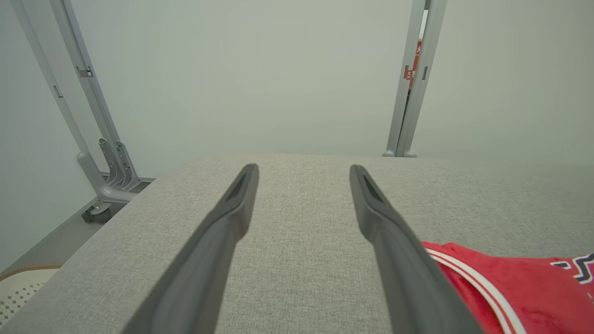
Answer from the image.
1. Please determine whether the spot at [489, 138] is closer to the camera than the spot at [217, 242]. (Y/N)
N
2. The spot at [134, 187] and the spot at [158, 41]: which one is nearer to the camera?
the spot at [158, 41]
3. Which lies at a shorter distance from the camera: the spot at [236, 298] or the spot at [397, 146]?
the spot at [236, 298]
